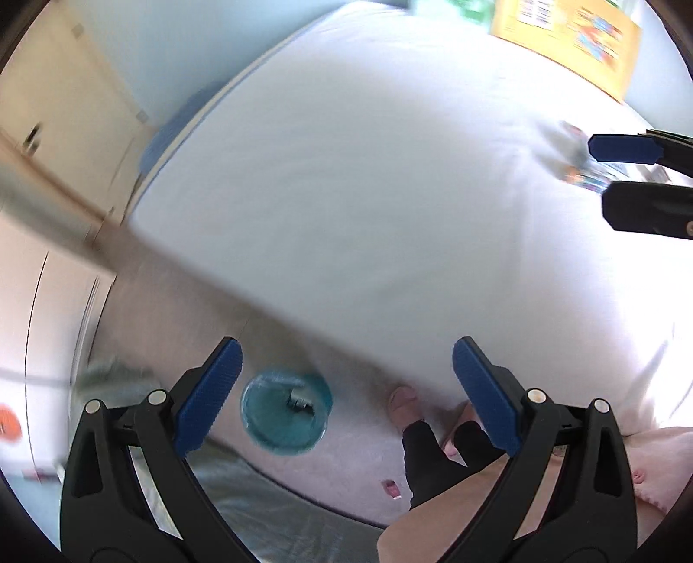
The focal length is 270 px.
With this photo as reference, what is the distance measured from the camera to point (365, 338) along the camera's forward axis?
0.573 ft

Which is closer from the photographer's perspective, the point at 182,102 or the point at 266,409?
the point at 266,409

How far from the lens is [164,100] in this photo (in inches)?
42.75

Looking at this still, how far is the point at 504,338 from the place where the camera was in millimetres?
163

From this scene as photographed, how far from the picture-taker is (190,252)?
20.8 cm

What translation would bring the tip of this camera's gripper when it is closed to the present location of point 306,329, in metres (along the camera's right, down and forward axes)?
(-0.029, 0.005, 0.050)

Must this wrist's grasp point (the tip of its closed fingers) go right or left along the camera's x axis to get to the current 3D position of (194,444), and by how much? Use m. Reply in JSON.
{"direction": "left", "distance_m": 0.048}

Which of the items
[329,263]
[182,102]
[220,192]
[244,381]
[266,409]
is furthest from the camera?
[182,102]

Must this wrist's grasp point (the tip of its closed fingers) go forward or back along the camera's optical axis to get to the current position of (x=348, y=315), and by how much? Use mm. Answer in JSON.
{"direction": "forward", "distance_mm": 50}

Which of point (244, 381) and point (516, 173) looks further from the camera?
point (244, 381)

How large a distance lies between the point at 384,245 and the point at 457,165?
103 millimetres

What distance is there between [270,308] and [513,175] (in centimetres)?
23.9

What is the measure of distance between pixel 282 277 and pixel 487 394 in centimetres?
15.6

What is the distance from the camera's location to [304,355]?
828mm

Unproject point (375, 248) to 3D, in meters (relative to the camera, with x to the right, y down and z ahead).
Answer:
(0.019, -0.016, 0.193)

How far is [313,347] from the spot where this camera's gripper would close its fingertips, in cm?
74.3

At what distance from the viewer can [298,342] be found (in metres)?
0.84

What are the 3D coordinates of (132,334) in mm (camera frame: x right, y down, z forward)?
(-1007, 297, 914)

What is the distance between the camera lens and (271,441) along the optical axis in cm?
55.1

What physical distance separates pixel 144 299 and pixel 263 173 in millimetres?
1157

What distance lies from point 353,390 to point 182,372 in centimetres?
66.6

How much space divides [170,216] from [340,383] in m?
0.71

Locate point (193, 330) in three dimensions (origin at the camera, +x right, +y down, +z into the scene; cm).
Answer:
(-60.1, 22.9, 89.4)

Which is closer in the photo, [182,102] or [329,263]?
[329,263]

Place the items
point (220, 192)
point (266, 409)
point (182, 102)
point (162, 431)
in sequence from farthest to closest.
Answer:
1. point (182, 102)
2. point (266, 409)
3. point (220, 192)
4. point (162, 431)

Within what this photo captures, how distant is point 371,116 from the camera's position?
0.24 m

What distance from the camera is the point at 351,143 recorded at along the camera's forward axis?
228 millimetres
